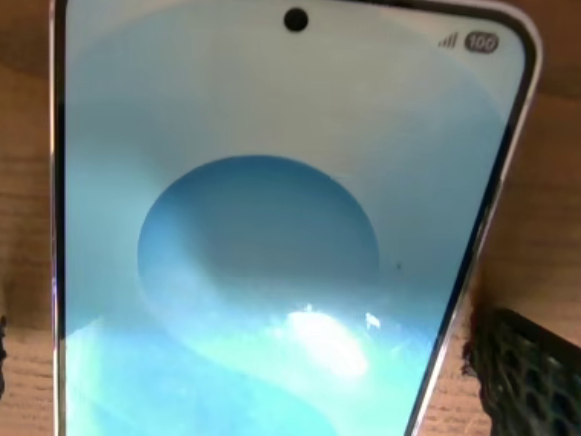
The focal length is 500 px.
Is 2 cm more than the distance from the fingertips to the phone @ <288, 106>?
no
